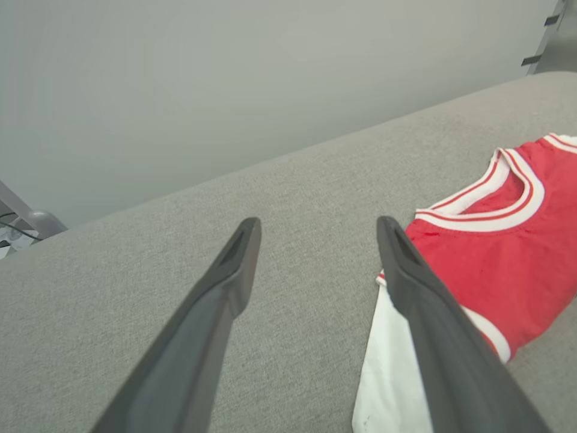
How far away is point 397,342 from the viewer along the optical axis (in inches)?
8.38

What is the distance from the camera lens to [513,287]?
8.05 inches

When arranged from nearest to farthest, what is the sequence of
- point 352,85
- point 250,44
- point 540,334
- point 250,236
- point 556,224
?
point 250,236 < point 540,334 < point 556,224 < point 250,44 < point 352,85

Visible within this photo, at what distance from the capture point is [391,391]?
0.641 ft

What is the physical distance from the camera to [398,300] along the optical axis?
3.19 inches

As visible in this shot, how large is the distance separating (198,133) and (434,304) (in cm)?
54.8

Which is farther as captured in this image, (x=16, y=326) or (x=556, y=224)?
(x=16, y=326)

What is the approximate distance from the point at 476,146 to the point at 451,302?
1.192 feet

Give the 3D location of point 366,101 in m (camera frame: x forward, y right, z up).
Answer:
(0.599, 0.166, 0.244)

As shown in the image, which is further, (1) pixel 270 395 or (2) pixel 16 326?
(2) pixel 16 326

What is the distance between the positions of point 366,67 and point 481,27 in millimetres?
266

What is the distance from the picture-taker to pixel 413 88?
610 millimetres

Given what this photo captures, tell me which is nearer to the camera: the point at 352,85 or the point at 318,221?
the point at 318,221

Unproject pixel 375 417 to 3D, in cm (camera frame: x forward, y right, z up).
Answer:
(18.8, 5.7, -13.1)

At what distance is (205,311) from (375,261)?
0.704 ft

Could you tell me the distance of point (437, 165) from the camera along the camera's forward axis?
0.334m

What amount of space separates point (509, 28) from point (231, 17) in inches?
23.27

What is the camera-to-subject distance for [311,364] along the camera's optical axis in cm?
21.4

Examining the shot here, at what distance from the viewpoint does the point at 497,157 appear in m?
0.327

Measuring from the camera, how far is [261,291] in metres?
0.256

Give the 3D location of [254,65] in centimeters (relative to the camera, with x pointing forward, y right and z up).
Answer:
(48.6, -5.7, 25.5)

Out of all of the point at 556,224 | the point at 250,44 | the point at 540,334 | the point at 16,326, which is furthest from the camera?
the point at 250,44

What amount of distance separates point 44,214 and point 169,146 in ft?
0.910
